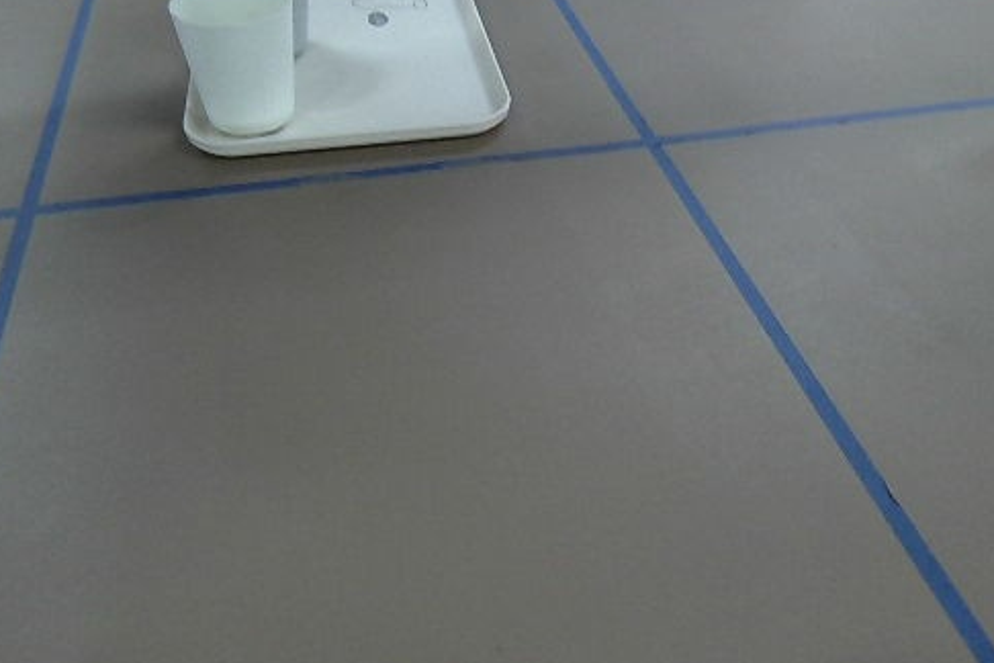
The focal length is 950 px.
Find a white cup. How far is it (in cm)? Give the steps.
Pixel: (234, 23)
Endpoints: (185, 56), (293, 56)
Size in the image = 293 - 185 = 108 px
Physical size ≈ 6.7 cm
Distance from the camera = focal length · physical size / size in the image = 950 · 6.7 / 108 = 58.9 cm
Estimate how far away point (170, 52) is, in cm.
73.7
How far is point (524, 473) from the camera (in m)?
0.419
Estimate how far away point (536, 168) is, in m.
0.611
